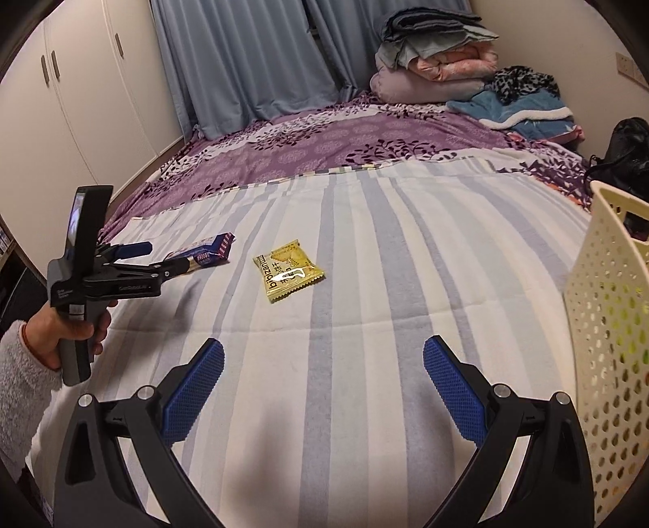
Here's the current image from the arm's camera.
| farther item, the spot at (203, 327) vs the spot at (448, 292) | The spot at (203, 327). |
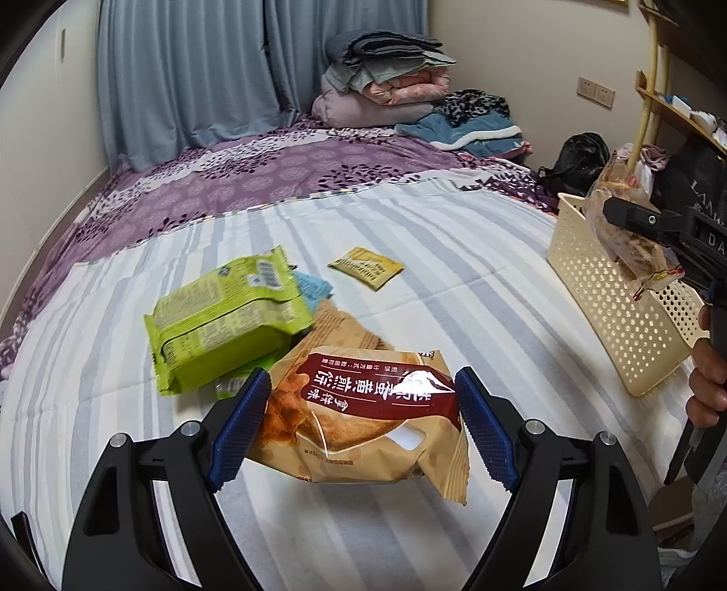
| farther item, the spot at (127, 225) vs the spot at (457, 146) | The spot at (457, 146). |
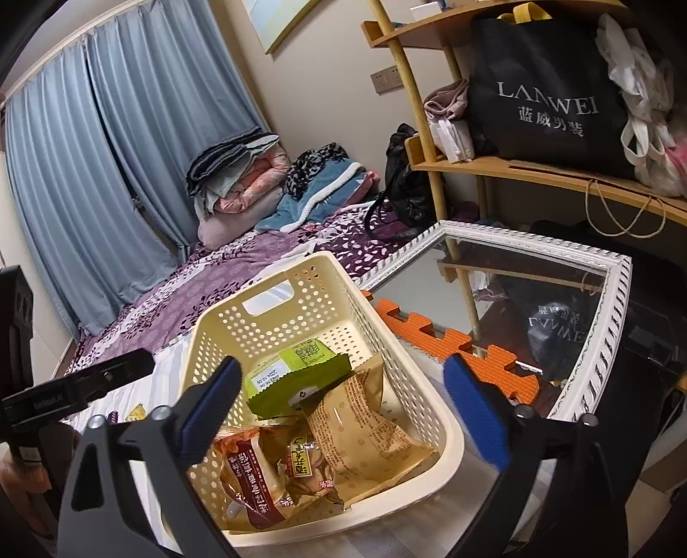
| farther item, the spot at (356, 483) vs the spot at (551, 365) | The spot at (551, 365). |
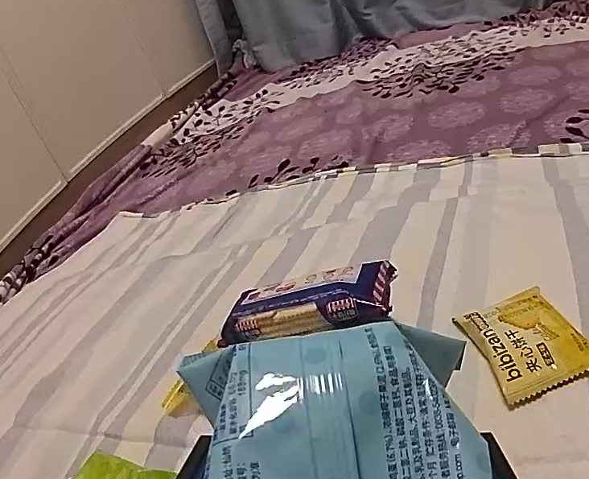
| farther item, the spot at (41, 348) vs the spot at (283, 2) | The spot at (283, 2). |
